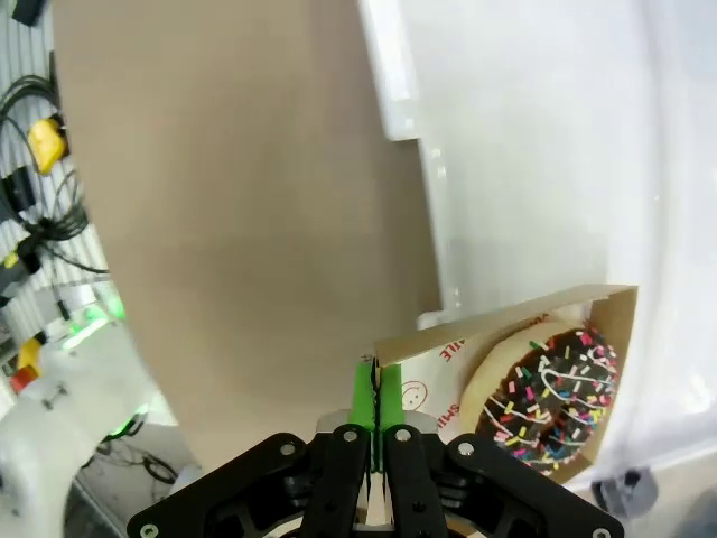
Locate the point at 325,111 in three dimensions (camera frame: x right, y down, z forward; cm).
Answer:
(-2.2, -9.3, 21.4)

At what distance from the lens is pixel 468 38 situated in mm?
184

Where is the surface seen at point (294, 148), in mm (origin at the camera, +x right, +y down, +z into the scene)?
(-41, -75, 226)

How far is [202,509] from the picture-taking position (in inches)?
2.92

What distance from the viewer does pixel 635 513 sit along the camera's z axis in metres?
0.222

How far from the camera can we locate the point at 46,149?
1.204ft

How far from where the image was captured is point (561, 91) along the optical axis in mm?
187

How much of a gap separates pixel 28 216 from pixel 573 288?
0.655 metres

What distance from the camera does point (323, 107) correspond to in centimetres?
21.4

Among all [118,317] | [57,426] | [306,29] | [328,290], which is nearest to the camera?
[306,29]

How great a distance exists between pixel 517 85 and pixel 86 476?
10.396ft

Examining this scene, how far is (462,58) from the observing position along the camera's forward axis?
0.621ft

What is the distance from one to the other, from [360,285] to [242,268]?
0.080 meters

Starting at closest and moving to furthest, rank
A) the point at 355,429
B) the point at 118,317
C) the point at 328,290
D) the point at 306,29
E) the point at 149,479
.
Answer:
the point at 355,429
the point at 306,29
the point at 328,290
the point at 118,317
the point at 149,479

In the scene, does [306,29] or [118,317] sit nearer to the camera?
[306,29]

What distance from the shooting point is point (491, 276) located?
0.237 meters

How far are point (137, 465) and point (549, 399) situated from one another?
249.5 centimetres

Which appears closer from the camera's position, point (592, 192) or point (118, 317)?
point (592, 192)

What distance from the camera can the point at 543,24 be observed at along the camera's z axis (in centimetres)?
17.3

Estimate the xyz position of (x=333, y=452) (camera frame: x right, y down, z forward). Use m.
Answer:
(-0.008, 0.043, 0.094)

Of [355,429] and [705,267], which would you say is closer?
[355,429]

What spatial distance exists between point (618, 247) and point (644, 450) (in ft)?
0.649

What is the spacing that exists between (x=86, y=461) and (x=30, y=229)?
12.90 inches
